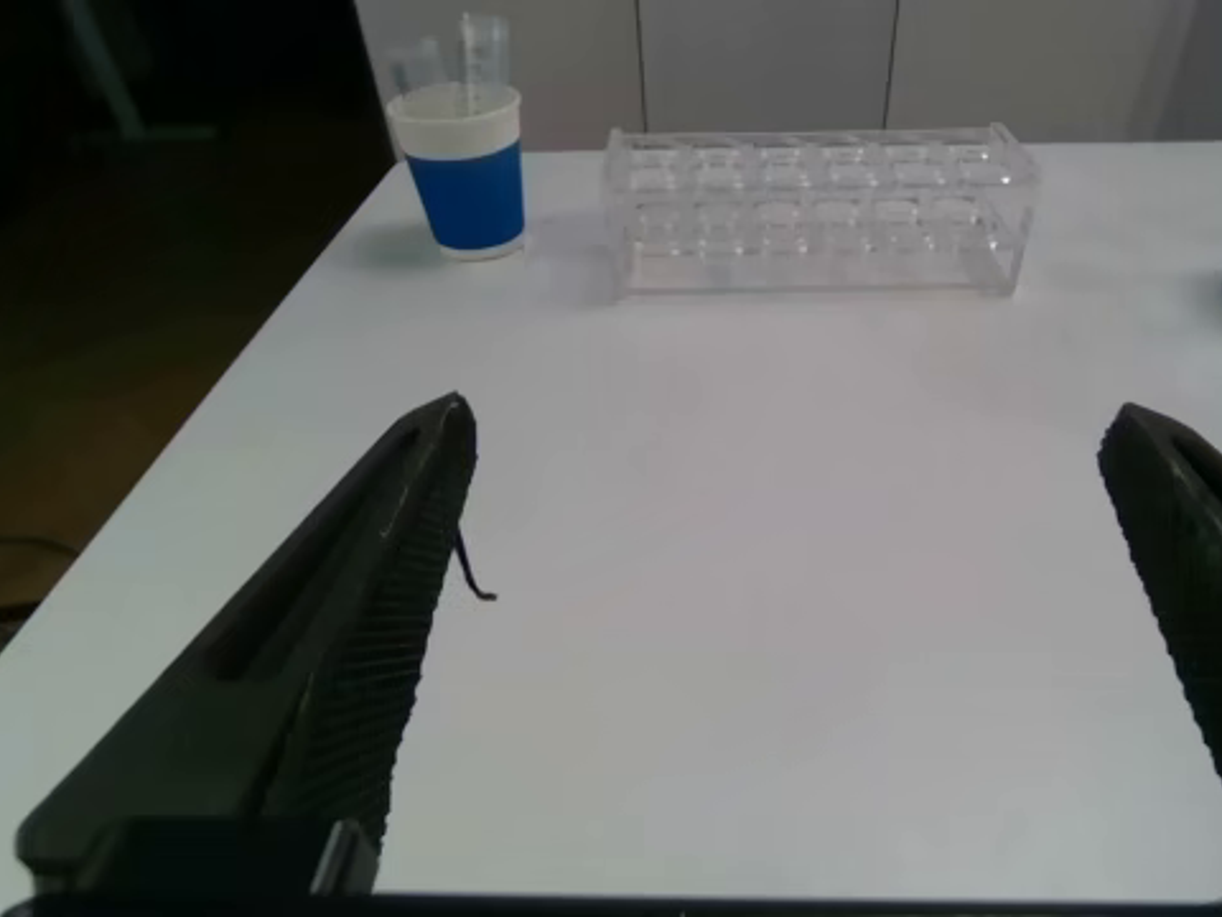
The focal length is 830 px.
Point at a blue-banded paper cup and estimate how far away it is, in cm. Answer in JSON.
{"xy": [462, 149], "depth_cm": 47.7}
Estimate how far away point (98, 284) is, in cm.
207.5
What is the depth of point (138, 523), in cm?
35.2
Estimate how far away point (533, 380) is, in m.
0.42
